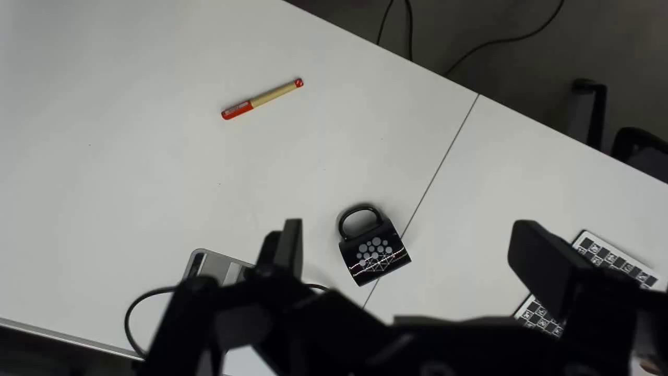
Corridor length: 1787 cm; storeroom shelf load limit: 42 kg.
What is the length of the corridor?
The corridor is 1787 cm long.
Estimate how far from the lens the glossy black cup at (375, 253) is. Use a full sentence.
From the viewpoint of this photo, the glossy black cup at (375, 253) is 60.2 centimetres away.
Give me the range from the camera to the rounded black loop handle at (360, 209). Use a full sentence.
The camera sees the rounded black loop handle at (360, 209) at a depth of 66.4 centimetres.
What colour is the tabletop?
The tabletop is white.
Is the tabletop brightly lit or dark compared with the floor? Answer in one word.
Bright
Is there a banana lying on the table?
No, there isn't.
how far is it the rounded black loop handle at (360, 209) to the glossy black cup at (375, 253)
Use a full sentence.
The straight-line distance between the rounded black loop handle at (360, 209) and the glossy black cup at (375, 253) is 9.3 centimetres.
